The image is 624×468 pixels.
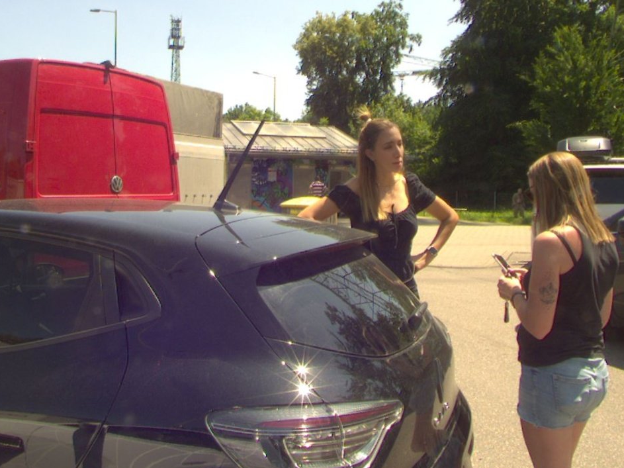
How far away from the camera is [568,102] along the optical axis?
1317 inches

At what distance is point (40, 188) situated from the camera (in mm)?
4682

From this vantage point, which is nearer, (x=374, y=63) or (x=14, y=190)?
(x=14, y=190)

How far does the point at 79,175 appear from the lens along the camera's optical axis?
16.4 ft

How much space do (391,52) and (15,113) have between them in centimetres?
6222

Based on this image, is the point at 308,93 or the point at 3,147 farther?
the point at 308,93

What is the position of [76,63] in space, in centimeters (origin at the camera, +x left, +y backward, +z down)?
(191, -500, -132)

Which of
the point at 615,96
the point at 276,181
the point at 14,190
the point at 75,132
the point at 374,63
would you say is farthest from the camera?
the point at 374,63

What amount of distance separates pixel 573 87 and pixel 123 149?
31.3m

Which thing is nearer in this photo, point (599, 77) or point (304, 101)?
point (599, 77)

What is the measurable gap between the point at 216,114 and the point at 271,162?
66.6 feet

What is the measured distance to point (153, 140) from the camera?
19.0 feet

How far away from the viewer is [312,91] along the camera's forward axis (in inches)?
2518

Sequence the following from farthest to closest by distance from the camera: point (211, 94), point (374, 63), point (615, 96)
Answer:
1. point (374, 63)
2. point (615, 96)
3. point (211, 94)

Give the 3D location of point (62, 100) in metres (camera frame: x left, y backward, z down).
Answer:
(1.97, -4.86, -1.01)

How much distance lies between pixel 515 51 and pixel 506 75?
2.84m

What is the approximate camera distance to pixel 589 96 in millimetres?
33144

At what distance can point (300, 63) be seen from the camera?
64.6 m

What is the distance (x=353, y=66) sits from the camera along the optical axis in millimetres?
67521

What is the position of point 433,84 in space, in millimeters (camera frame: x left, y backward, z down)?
(-9725, -54234, -11806)

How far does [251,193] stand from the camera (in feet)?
95.8

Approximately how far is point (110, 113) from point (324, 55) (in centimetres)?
5834

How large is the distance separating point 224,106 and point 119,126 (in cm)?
419
